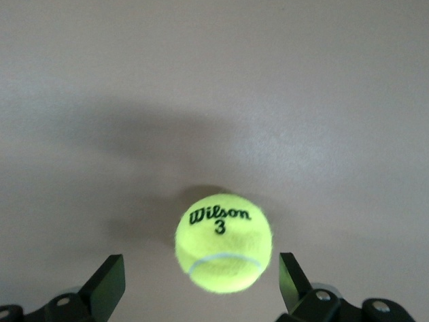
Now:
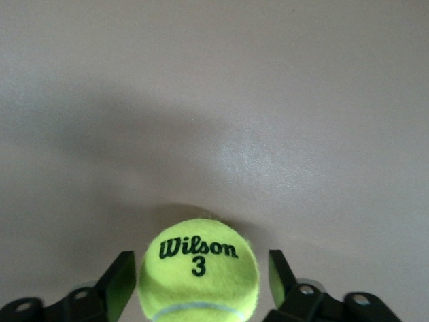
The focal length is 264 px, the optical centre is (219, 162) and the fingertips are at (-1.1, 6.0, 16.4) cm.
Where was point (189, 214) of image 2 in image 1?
[211, 192]
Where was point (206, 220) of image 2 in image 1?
[224, 194]
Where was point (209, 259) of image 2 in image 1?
[228, 221]
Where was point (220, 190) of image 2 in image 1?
[235, 171]
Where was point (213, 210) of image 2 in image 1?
[231, 188]
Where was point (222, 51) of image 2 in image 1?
[225, 53]
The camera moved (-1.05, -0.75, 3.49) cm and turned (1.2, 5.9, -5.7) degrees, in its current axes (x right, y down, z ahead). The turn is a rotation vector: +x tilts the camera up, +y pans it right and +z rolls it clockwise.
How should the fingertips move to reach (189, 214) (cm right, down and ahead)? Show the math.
Same point in image 1: (211, 192)
Lens distortion: small
With the camera's turn undone = (211, 192) rotated by (-1.2, -5.9, 5.7) degrees = (180, 196)
Shift in y = 196 - 214 = -18 px
Pixels from centre = 196 - 162 = 34 px
Depth = (focal length · move down - pixels from centre · move ahead) / shift = (264 · (-0.75) - 34 · 3.49) / (-18) = (-198 - 118.66) / (-18) = -316.66 / (-18) = 17.6 cm
Right of the camera = (x - centre x) · depth / focal length = (189 - 219) · 17.6 / 264 = -2.0 cm
Down from the camera = (y - centre y) · depth / focal length = (214 - 162) · 17.6 / 264 = 3.5 cm
From the fingertips = (right, down, depth) - fingertips = (-2.0, 3.5, 17.6) - (-1.1, 6.0, 16.4) = (-0.9, -2.5, 1.2) cm
Between the fingers? no
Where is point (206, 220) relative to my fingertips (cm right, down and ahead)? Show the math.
Same point in image 1: (224, 194)
Lens distortion: small
With the camera's turn undone = (224, 194) rotated by (-1.2, -5.9, 5.7) degrees = (193, 199)
Shift in y = 199 - 220 = -21 px
Pixels from centre = 199 - 162 = 37 px
Depth = (focal length · move down - pixels from centre · move ahead) / shift = (264 · (-0.75) - 37 · 3.49) / (-21) = (-198 - 129.13) / (-21) = -327.13 / (-21) = 15.6 cm
Right of the camera = (x - centre x) · depth / focal length = (206 - 219) · 15.6 / 264 = -0.8 cm
Down from the camera = (y - centre y) · depth / focal length = (220 - 162) · 15.6 / 264 = 3.4 cm
From the fingertips = (right, down, depth) - fingertips = (-0.8, 3.4, 15.6) - (-1.1, 6.0, 16.4) = (0.3, -2.6, -0.8) cm
Between the fingers? no
